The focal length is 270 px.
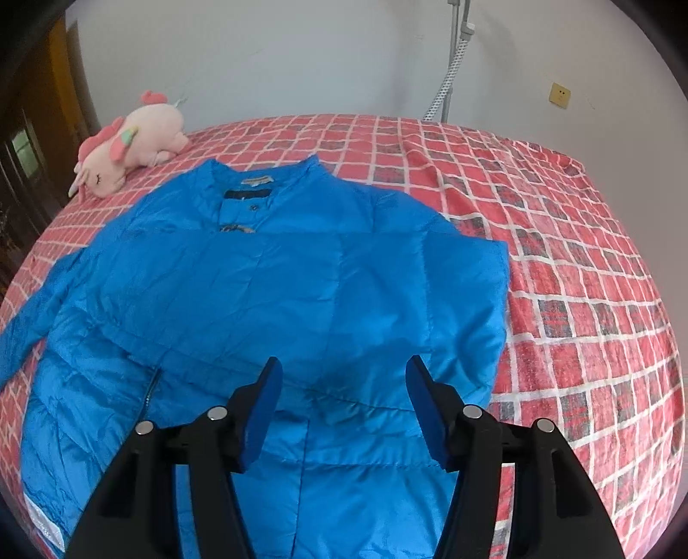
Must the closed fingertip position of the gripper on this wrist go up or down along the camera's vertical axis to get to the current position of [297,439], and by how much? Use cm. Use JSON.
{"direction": "down", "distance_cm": 4.7}

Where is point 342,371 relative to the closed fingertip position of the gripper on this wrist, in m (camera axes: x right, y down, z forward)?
(-0.002, 0.012, 0.029)

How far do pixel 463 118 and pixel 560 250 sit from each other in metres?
0.772

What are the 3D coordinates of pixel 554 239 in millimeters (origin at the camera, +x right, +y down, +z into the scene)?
(279, -72, 263)

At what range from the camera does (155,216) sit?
0.845ft

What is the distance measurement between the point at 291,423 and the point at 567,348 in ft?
0.812

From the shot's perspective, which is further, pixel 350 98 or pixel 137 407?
pixel 350 98

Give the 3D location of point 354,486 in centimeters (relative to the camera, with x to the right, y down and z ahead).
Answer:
(0.6, 10.6, 11.6)

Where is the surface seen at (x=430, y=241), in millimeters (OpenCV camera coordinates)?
(70, -43, 205)

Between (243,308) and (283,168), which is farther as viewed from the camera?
(283,168)

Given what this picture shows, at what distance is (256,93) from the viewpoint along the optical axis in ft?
2.561

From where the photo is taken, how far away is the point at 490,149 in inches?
16.14

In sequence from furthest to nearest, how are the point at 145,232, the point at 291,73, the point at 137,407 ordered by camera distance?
1. the point at 291,73
2. the point at 145,232
3. the point at 137,407

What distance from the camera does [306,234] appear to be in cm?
23.8

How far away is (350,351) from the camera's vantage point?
166mm

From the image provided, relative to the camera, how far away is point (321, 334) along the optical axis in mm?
173

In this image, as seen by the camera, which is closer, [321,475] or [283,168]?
[321,475]

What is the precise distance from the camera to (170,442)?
0.062m

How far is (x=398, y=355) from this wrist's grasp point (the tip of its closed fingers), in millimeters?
47

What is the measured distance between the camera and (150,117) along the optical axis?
35.7cm

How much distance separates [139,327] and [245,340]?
0.110 m

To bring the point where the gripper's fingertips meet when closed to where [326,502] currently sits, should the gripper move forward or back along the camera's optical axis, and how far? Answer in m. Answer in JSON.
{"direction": "back", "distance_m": 0.019}

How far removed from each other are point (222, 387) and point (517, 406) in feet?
0.693

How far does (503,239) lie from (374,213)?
154mm

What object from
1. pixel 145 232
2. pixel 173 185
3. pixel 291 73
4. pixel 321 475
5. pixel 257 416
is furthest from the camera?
pixel 291 73

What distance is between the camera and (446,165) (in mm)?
353

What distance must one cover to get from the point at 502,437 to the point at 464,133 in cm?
59.8
